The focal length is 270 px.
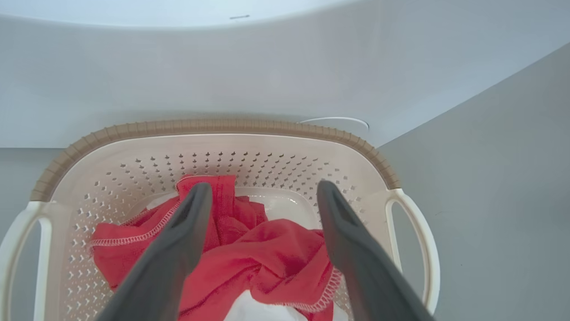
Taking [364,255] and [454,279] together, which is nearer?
[364,255]

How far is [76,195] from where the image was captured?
0.677ft

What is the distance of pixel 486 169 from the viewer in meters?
0.51

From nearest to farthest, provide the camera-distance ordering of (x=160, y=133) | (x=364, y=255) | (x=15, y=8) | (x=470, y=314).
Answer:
(x=364, y=255)
(x=15, y=8)
(x=160, y=133)
(x=470, y=314)

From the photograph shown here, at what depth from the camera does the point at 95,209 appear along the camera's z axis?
0.23 metres

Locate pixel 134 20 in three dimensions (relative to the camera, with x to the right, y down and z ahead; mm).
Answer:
(-77, -71, 127)

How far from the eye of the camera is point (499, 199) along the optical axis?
49.7 centimetres

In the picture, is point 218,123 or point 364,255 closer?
point 364,255

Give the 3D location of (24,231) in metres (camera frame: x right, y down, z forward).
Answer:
(-0.174, 0.048, 0.164)

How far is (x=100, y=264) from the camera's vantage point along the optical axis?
0.21 metres

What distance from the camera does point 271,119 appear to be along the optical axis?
23.9 centimetres

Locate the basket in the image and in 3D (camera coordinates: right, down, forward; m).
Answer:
(219, 129), at (-0.055, -0.026, 0.221)

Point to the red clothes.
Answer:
[263, 253]

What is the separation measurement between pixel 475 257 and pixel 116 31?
540mm

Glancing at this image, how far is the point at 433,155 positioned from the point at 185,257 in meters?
0.49

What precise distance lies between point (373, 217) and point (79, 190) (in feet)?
0.81

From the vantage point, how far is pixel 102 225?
224mm

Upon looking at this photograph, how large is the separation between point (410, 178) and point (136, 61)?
42.2 cm

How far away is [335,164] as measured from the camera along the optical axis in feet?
0.85
